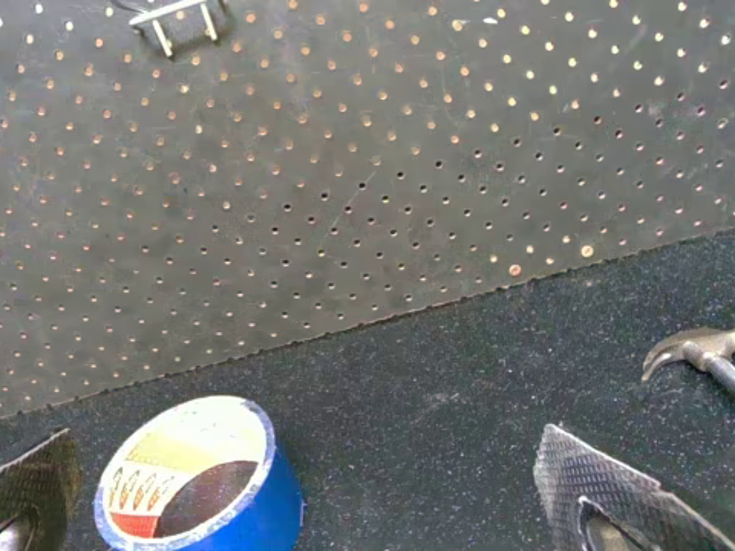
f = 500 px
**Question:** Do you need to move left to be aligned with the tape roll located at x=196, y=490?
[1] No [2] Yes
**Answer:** [2]

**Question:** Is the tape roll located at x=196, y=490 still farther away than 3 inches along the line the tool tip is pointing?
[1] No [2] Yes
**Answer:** [2]

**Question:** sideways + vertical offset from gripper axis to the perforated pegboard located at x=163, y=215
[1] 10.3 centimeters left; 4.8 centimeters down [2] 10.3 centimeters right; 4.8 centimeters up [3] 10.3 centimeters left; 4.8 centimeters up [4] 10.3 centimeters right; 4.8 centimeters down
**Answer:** [1]

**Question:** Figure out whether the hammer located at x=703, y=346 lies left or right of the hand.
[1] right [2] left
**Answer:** [1]

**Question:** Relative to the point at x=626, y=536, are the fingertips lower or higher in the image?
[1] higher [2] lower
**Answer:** [1]

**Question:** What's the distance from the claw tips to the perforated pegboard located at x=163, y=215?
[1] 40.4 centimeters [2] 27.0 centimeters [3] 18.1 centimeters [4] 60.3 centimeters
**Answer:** [2]

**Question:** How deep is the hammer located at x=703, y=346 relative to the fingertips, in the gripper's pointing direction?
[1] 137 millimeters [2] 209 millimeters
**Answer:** [1]

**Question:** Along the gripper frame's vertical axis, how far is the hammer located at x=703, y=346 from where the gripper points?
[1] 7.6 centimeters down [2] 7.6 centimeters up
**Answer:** [1]

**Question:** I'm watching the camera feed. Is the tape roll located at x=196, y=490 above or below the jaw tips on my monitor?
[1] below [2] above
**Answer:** [1]

